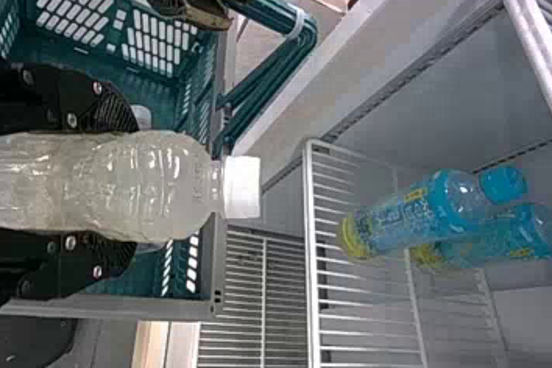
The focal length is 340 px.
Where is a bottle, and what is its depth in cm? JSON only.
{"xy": [442, 208], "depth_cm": 31.8}
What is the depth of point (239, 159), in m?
0.162
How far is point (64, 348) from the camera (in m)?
0.906
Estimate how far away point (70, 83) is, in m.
0.137
